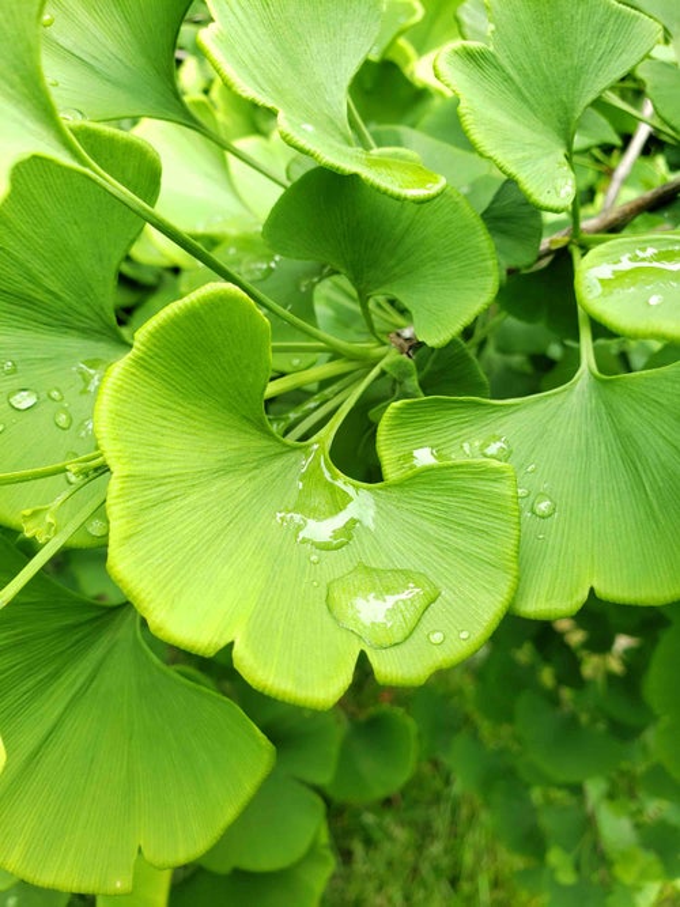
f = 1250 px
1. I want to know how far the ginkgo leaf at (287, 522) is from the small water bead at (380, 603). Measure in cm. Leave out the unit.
1.8
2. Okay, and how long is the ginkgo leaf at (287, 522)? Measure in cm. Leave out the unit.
6.3
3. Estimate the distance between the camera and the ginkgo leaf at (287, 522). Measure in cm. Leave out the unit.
18.1
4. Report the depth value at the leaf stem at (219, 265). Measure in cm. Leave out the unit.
18.7
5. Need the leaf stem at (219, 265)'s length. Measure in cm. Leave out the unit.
5.0
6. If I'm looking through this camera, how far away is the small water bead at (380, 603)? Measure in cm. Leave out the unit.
17.7
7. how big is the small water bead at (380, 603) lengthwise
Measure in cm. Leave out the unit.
1.6
